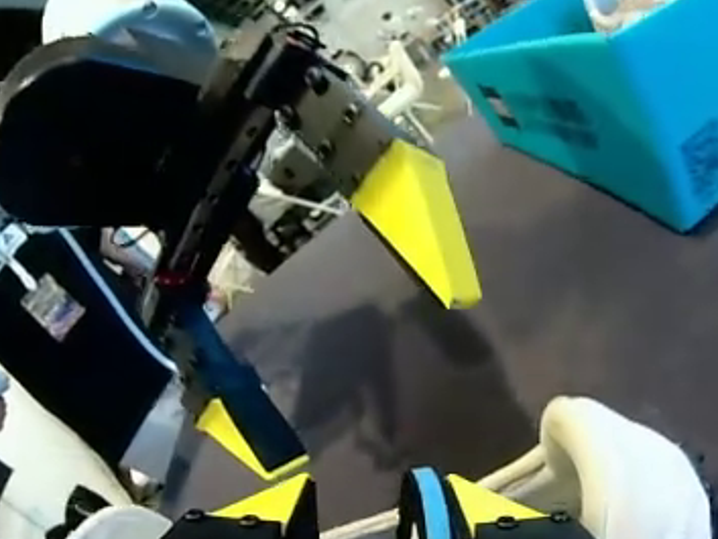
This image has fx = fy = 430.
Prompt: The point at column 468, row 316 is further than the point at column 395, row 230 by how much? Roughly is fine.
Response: 0.23 m

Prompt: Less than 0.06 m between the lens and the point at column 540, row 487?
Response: no

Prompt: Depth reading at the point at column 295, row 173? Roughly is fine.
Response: 2.64 m

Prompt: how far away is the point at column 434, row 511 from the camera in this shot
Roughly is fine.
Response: 0.08 m

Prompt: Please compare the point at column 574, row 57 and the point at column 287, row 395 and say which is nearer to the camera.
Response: the point at column 574, row 57

